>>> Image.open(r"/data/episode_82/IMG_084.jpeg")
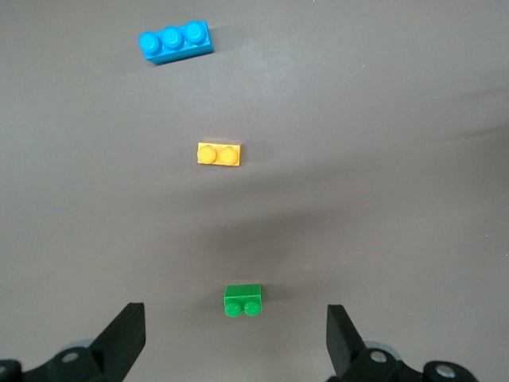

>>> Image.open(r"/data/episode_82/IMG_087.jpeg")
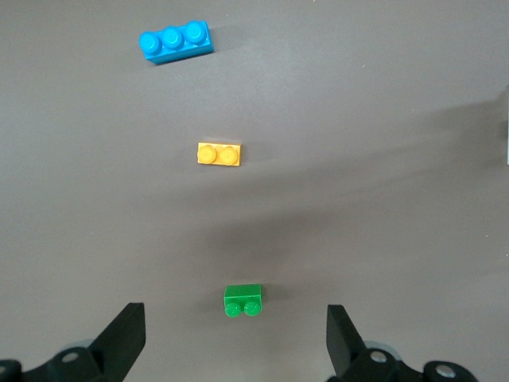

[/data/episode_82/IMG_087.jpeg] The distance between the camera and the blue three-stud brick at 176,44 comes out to 411 millimeters.
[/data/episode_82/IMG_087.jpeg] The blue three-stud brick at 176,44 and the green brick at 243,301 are 403 millimeters apart.
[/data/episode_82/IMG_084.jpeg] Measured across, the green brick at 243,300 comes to 64 millimeters.
